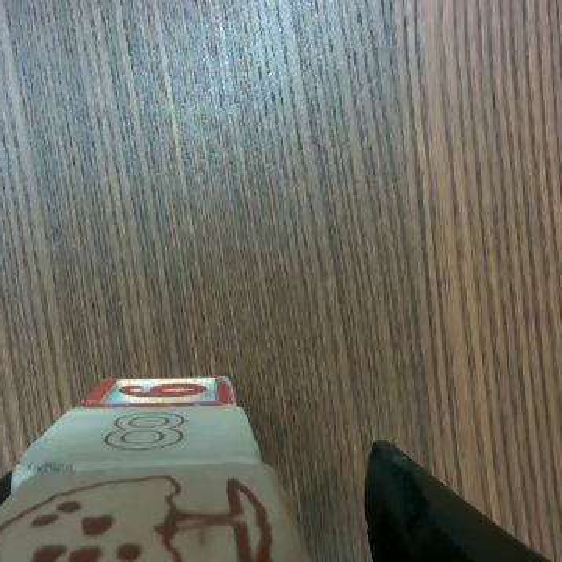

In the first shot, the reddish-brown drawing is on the left.
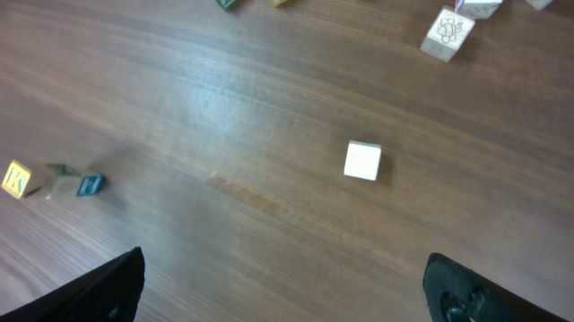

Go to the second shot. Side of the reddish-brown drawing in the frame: right.
